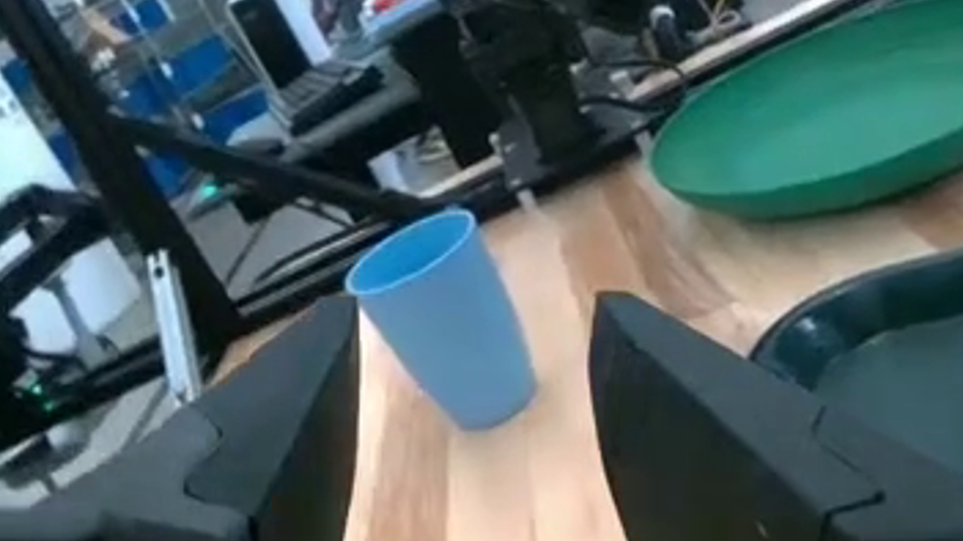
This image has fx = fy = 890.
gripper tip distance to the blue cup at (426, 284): 35.2 cm
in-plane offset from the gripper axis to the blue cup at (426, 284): 0.9 cm to the right; 15.6 cm down
